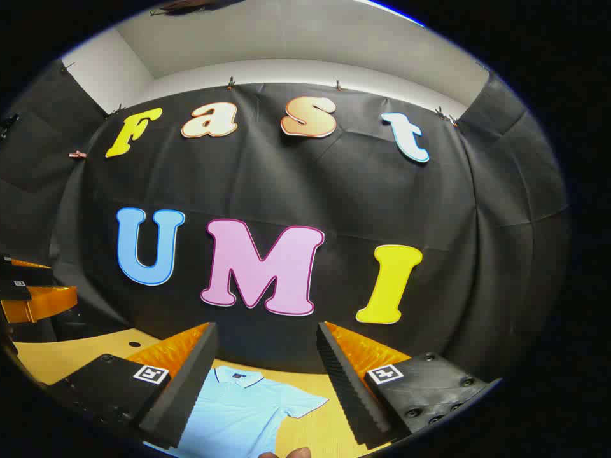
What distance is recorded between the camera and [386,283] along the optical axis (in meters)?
0.518

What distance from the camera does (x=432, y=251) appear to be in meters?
0.529

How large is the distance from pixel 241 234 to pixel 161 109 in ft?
2.396

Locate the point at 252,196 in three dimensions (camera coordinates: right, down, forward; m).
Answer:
(-0.141, -0.102, 0.530)

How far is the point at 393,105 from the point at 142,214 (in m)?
0.991

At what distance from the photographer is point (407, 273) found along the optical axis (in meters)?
0.518

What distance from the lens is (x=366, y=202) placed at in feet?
1.745

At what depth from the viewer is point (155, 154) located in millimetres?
558

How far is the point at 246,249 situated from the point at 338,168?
0.354 m

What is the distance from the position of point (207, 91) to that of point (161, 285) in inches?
34.02

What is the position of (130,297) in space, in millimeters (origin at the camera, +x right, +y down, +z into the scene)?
(-632, 292, 501)

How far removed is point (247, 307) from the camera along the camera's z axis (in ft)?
1.705

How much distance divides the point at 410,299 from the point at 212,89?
3.625 ft

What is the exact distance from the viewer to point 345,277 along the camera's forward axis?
1.734 ft

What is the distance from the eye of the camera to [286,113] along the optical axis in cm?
56.0

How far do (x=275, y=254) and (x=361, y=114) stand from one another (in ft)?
1.872

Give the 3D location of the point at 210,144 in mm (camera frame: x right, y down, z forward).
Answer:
(-284, -310, 541)

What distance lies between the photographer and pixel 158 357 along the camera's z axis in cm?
6.4
